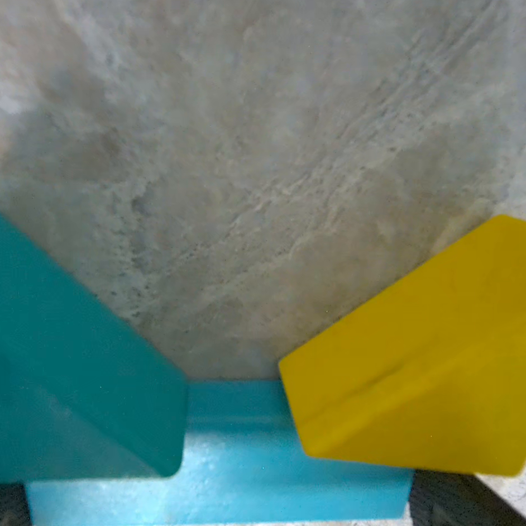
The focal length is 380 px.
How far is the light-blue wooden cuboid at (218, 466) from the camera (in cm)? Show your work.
Actual size ≈ 3.3 cm
Opposite edges: (216, 381), (220, 524)
Size in pixels = √((220 - 216)² + (524 - 381)²) = 143 px
Distance from the camera = focal length × actual size / size in pixels = 380 × 3.3 / 143 = 8.8 cm
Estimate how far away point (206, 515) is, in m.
0.092
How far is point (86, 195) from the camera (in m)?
0.077
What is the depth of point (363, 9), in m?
0.071
